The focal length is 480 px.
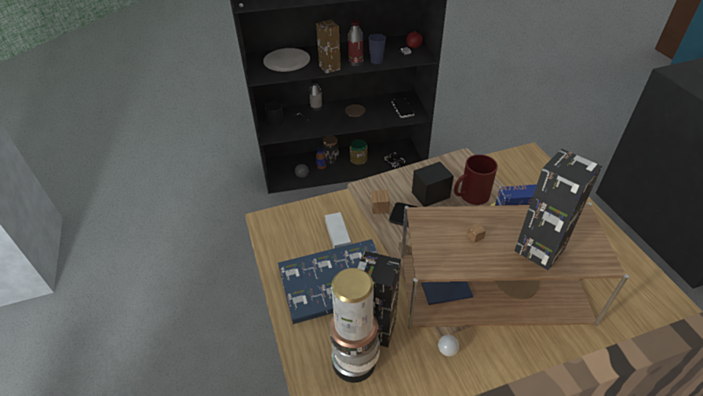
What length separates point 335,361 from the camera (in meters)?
0.906

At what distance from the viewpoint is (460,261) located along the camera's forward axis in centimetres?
90.6

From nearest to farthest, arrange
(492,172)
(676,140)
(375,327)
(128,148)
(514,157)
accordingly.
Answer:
(375,327), (492,172), (514,157), (676,140), (128,148)

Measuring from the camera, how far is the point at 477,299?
40.51 inches

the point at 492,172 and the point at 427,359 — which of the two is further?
the point at 492,172

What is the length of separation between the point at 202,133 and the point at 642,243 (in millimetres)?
2264

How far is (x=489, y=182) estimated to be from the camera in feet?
3.902

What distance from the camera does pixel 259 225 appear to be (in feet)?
3.953

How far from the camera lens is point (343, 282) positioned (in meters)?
0.759

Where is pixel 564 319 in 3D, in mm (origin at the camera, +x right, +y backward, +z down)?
(437, -991, 248)

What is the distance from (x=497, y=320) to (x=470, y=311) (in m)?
0.055

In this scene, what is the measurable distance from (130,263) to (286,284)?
4.285 ft

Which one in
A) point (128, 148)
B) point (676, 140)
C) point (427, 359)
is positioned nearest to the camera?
point (427, 359)

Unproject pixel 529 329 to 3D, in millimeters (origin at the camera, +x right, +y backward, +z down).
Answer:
(363, -984, 267)

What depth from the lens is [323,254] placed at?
1.112 meters

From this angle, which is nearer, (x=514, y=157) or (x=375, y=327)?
(x=375, y=327)

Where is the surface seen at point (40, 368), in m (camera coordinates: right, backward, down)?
(-1.122, -1.745, 0.613)

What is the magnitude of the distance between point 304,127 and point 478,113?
1128 mm

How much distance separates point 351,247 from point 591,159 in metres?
1.876

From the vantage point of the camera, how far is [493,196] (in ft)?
4.129

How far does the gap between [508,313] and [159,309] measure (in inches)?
56.08

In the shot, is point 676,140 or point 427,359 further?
point 676,140

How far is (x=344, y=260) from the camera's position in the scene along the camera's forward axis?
109.8cm
